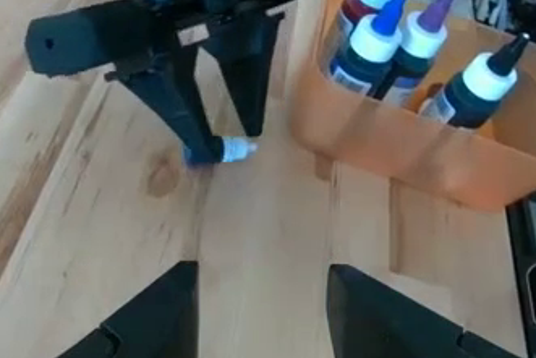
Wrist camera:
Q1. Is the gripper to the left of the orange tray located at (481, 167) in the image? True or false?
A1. True.

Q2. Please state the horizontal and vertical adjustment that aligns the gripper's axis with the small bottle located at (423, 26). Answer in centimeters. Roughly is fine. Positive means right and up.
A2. [11, 5]

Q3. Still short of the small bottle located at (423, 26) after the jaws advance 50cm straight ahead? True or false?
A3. False.

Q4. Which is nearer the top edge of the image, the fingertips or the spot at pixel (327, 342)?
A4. The fingertips.

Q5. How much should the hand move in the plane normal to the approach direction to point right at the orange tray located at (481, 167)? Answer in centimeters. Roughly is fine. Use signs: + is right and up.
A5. [16, -4]

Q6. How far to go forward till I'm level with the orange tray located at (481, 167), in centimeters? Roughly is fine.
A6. 24

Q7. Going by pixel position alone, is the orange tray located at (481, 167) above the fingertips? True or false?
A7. True.

